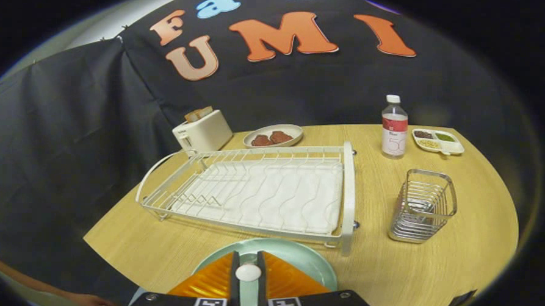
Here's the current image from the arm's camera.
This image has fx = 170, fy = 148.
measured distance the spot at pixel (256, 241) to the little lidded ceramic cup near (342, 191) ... no little lidded ceramic cup visible
